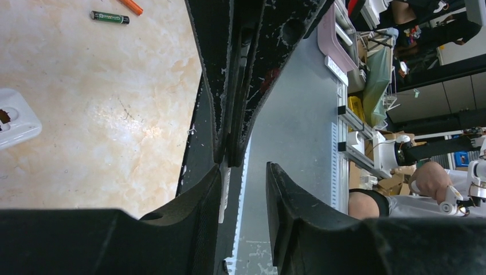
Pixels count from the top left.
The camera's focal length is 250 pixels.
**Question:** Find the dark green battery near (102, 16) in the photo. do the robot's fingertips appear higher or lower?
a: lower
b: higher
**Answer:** a

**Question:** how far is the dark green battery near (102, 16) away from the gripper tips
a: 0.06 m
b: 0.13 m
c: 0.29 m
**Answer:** c

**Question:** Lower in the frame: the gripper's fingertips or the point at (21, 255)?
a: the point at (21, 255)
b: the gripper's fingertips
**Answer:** a

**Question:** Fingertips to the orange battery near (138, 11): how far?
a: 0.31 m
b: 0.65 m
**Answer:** a

